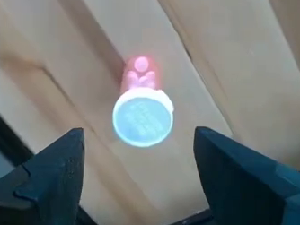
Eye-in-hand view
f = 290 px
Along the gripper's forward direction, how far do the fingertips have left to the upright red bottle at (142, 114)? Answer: ~0.023 meters
